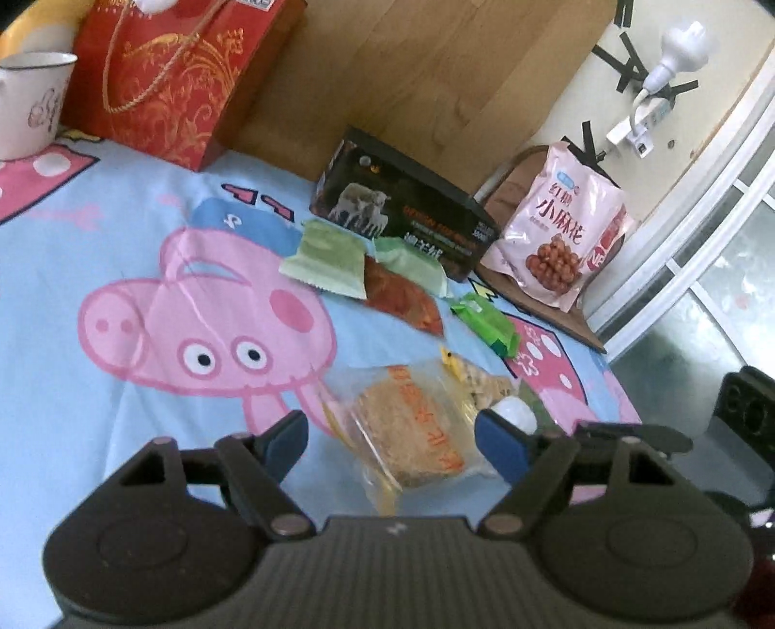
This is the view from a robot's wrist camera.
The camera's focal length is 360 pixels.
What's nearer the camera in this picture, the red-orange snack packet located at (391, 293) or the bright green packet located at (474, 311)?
The red-orange snack packet, by the look of it.

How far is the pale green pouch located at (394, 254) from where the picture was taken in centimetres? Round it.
Its depth is about 33 cm.

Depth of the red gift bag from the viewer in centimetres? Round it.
Around 21 cm.

